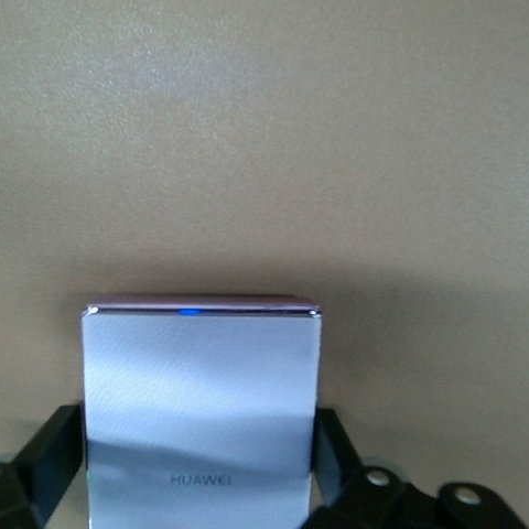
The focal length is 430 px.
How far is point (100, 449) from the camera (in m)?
0.13
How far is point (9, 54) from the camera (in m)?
0.13
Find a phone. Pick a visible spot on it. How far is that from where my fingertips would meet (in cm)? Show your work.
Where the fingertips would meet: pixel (200, 421), depth ≈ 16.4 cm
Phone: pixel (200, 382), depth ≈ 12.9 cm
Ahead = object depth - fingertip depth = 12.9 - 16.4 = -3.5 cm
Right of the fingertips ≈ 0.2 cm
Down from the fingertips ≈ -2.4 cm
Distance = √(ahead² + right² + down²) = √((-3.5)² + 0.2² + (-2.4)²) = 4.2 cm
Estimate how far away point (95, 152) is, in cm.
13.6
